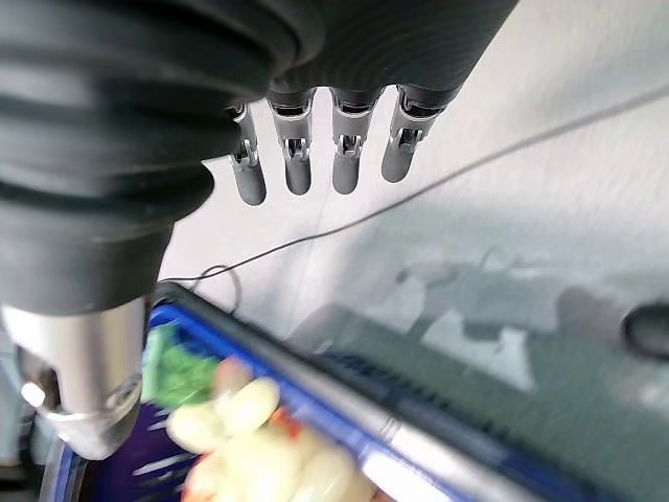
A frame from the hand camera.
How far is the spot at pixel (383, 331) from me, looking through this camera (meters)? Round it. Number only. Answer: 0.54
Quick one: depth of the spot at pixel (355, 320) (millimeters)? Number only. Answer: 561
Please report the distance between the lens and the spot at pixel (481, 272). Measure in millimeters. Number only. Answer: 495
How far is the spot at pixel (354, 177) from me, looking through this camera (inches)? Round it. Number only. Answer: 7
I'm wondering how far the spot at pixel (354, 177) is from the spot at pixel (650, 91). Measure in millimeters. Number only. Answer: 531
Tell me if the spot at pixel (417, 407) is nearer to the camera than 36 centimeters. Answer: Yep
